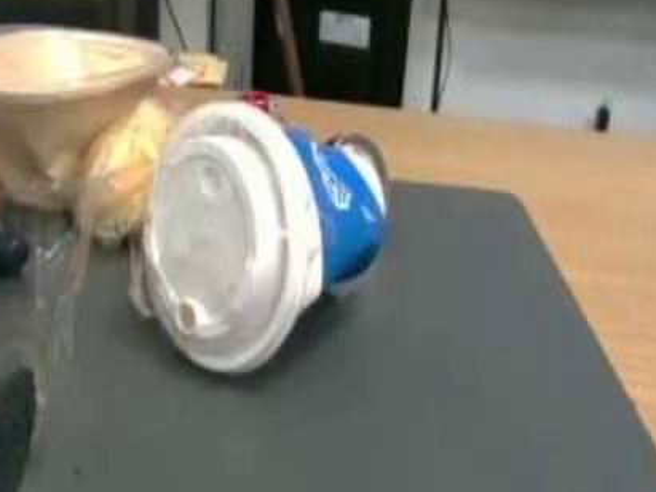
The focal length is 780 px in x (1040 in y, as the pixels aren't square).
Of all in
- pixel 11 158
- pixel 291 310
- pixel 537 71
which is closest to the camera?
pixel 291 310

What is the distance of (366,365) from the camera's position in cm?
37.2

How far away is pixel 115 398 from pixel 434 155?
0.447m

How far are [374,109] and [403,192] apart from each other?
243 millimetres

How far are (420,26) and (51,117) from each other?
2.541 meters

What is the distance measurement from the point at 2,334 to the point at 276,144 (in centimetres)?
14.9

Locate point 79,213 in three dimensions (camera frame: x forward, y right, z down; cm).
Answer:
(41.3, -13.5, -1.3)

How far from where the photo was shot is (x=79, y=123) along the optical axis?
452 mm

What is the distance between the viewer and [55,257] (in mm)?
423

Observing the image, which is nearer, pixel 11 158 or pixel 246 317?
pixel 246 317

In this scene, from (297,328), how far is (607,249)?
25.6 centimetres

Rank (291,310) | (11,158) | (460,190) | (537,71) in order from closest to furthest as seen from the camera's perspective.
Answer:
1. (291,310)
2. (11,158)
3. (460,190)
4. (537,71)

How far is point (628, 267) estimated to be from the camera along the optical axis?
0.519m

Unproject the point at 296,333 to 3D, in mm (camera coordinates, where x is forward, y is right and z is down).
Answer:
(387, -16, 33)

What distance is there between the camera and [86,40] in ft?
1.975

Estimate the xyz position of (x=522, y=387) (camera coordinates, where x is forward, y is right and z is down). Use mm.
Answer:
(369, 92, 51)

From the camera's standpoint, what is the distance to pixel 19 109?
426 mm

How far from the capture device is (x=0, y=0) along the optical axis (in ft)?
2.323

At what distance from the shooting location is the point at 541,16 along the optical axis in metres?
2.887

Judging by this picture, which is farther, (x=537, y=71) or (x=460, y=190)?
(x=537, y=71)

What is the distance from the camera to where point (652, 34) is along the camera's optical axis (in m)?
2.905

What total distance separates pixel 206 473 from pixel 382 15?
264.4 cm

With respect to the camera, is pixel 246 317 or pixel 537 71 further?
pixel 537 71
